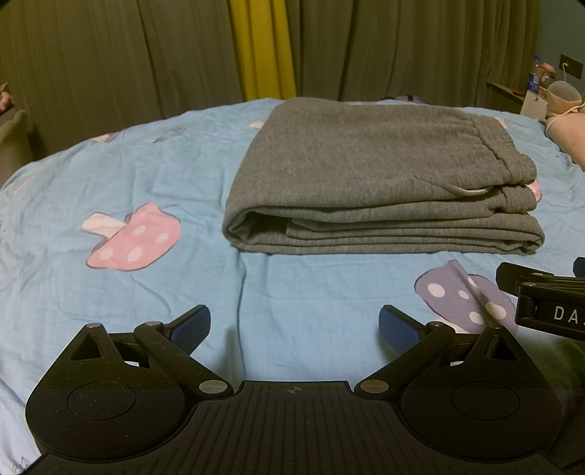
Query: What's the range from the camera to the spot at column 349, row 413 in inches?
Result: 2.0 in.
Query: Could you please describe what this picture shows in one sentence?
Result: A folded grey-brown cloth item lies on a light blue printed sheet, with black gripper parts in the foreground and dark and yellow curtains behind.
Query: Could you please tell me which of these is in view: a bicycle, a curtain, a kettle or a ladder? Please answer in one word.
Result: Curtain
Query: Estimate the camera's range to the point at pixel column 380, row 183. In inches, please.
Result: 8.1 in.
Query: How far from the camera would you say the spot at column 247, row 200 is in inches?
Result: 8.4 in.
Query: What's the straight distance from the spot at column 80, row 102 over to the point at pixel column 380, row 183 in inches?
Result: 60.7 in.
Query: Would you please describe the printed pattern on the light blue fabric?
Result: The light blue fabric is printed with mushroom shapes that have pale spots.
